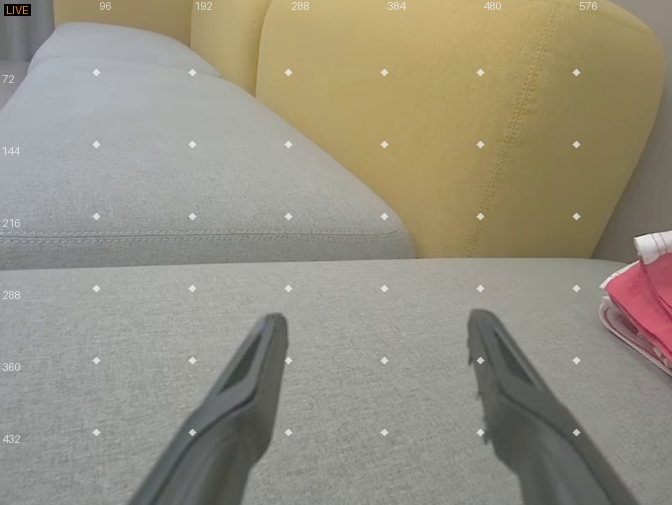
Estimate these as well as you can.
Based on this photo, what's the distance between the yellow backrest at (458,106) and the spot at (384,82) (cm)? about 21.1 centimetres
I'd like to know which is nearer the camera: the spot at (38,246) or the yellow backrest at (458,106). the spot at (38,246)
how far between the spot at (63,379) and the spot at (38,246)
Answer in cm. about 27.8 centimetres
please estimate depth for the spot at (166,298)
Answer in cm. about 31.6 centimetres
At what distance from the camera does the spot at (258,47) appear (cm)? about 153.1 centimetres
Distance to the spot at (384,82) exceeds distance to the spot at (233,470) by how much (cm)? about 73.6 centimetres
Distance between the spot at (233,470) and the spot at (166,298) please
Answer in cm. about 26.1 centimetres
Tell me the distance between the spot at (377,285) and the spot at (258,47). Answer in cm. about 136.6 centimetres
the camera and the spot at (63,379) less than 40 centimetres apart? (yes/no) yes
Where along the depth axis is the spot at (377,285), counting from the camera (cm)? about 37.9 centimetres
